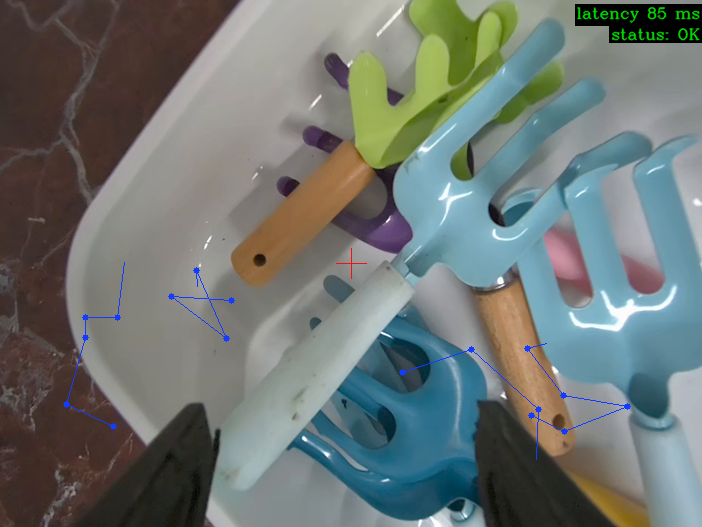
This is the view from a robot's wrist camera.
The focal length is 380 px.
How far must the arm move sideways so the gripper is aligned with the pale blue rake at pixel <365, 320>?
right: 0.009 m
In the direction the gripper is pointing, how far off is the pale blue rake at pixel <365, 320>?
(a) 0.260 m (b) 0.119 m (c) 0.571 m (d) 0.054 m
d
